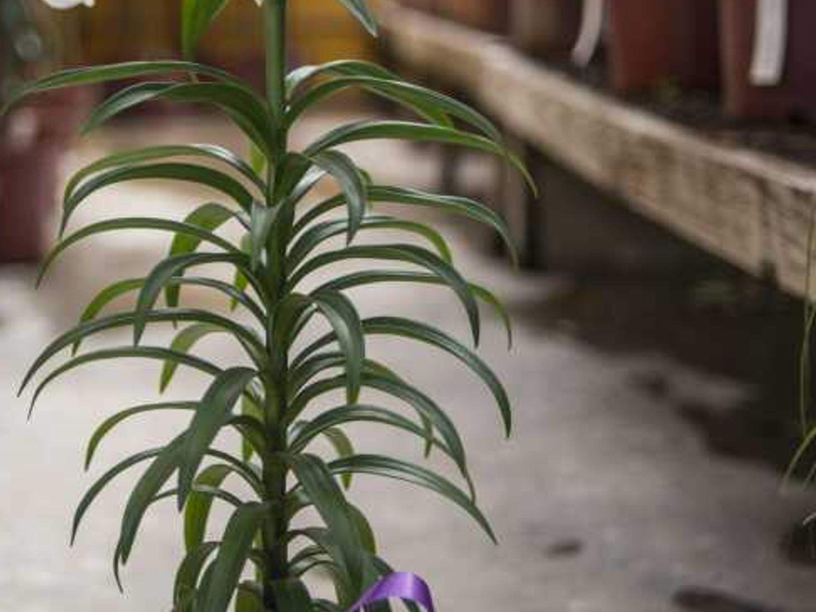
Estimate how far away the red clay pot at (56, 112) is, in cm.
638.7
